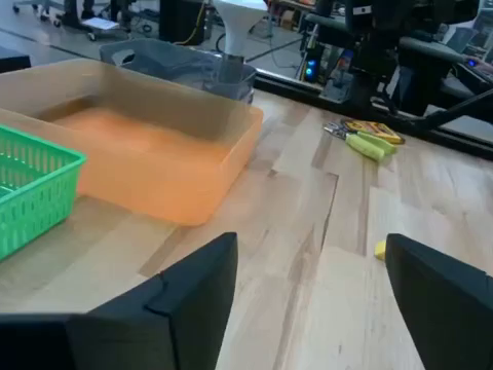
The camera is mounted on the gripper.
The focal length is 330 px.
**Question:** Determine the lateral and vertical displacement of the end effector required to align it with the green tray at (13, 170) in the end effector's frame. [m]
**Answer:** 0.247 to the left and 0.028 down

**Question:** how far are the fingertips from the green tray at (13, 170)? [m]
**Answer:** 0.308

